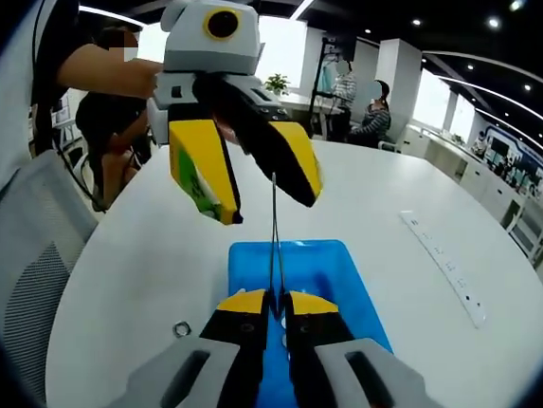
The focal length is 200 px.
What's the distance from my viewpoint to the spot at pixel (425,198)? 43.7 centimetres.
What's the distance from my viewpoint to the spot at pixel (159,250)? 23.2 centimetres.
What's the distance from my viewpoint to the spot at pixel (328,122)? 215.7 centimetres.
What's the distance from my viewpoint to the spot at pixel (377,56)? 311.3 centimetres.
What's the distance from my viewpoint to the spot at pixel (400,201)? 40.4 centimetres.
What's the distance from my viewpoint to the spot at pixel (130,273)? 19.1 centimetres.
